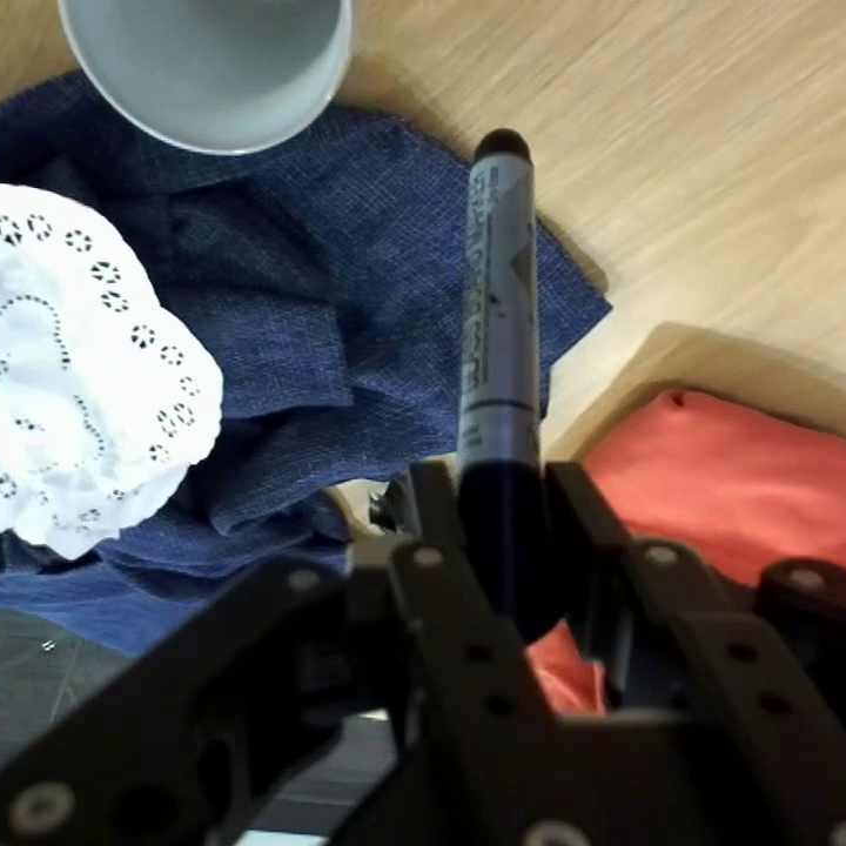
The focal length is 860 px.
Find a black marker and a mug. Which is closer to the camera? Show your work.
Black marker: at (498, 465), depth ≈ 16.4 cm
Mug: at (216, 68), depth ≈ 30.1 cm
Comparison: 16.4 < 30.1
Closer: black marker
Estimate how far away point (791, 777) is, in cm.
7.6
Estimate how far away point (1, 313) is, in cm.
39.3
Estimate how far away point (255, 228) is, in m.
0.42
